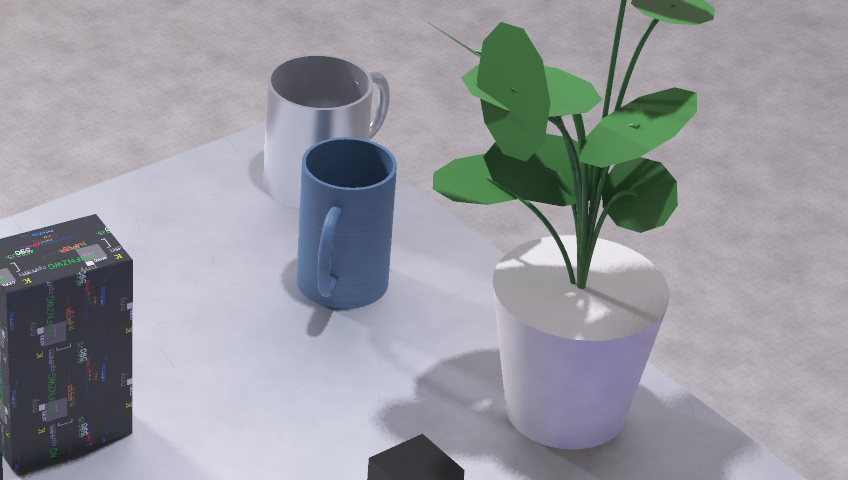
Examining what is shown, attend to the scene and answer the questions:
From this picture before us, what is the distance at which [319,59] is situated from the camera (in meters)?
2.19

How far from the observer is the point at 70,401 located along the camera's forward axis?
187.0 centimetres

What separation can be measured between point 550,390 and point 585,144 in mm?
201

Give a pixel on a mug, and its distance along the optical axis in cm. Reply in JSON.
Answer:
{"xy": [315, 114], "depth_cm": 211.8}

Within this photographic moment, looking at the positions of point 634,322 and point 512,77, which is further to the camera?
point 634,322

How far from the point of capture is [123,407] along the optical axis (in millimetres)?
1900

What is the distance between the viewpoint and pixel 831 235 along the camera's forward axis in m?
3.74

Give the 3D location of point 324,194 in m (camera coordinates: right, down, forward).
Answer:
(-0.077, -0.035, 2.006)

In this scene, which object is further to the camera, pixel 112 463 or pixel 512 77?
pixel 112 463

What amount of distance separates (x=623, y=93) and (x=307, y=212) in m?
0.32

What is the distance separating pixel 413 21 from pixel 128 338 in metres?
2.33

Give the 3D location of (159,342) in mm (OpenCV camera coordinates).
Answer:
(-206, 80, 2012)

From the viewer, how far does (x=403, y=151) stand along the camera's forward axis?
12.603ft

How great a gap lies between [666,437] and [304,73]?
0.47 metres

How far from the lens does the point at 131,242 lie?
2118 mm

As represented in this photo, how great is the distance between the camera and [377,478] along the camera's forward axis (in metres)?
1.84

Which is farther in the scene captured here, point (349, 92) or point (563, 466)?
point (349, 92)

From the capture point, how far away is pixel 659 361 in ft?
11.37
